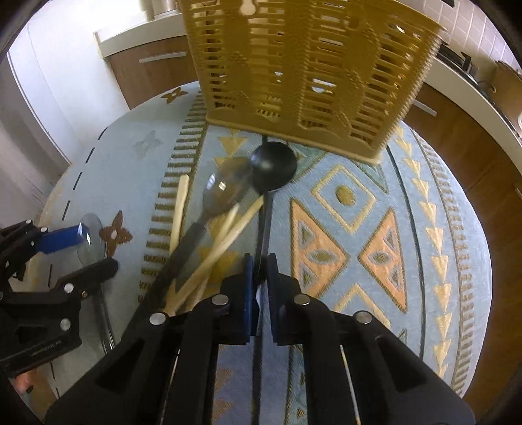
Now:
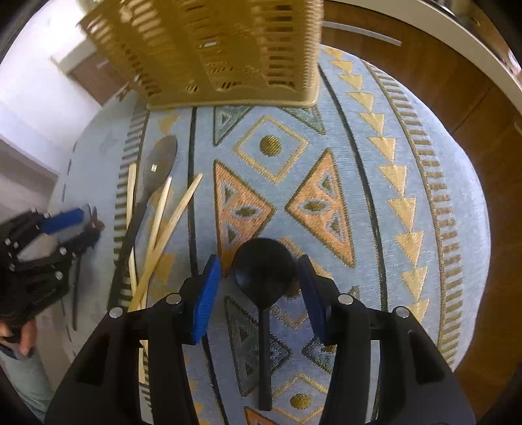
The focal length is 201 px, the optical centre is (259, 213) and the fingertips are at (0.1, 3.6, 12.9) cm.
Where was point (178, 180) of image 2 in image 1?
[247, 210]
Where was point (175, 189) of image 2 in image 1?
[244, 219]
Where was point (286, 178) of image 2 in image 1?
[360, 229]
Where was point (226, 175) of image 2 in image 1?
[304, 216]
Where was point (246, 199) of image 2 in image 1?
[324, 244]
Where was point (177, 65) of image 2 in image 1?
[270, 85]
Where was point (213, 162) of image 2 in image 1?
[290, 200]
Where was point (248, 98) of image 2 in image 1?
[324, 143]
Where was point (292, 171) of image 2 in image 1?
[364, 224]
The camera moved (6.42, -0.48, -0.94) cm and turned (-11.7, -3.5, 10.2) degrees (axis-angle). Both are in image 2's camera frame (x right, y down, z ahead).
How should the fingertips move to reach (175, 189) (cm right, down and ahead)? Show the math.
In image 1: (244, 219)
Lens distortion: small
Without the rotation = (244, 219) rotated by (11.7, 3.5, -10.2) degrees = (254, 179)
Disparity in x = 254 − 175 = 79 px
Pixels from centre = 254 − 259 = -5 px
Depth = (focal length × move right − pixels from centre × move ahead) ÷ disparity = (201 × 6.42 − (-5) × (-0.94)) ÷ 79 = (1290.42 − 4.7) ÷ 79 = 1285.72 ÷ 79 = 16.3 cm
Right of the camera ≈ -7.3 cm
Down from the camera ≈ -2.1 cm
From the fingertips = (right, down, depth) − fingertips = (-7.3, -2.1, 16.3) − (0.1, 3.6, 12.9) = (-7.4, -5.7, 3.4) cm
Would the fingertips close on that exact spot? no
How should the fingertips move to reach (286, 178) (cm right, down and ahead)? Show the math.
In image 1: (360, 229)
Lens distortion: too large to triangulate
Depth by eye ≈ 14.3 cm
Right of the camera = (x − centre x) × depth ÷ focal length = (286 − 259) × 14.3 ÷ 201 = 1.9 cm
Down from the camera = (y − centre y) × depth ÷ focal length = (178 − 213) × 14.3 ÷ 201 = -2.5 cm
From the fingertips = (right, down, depth) − fingertips = (1.9, -2.5, 14.3) − (0.1, 3.6, 12.9) = (1.8, -6.1, 1.4) cm
Would the fingertips close on that exact spot? no
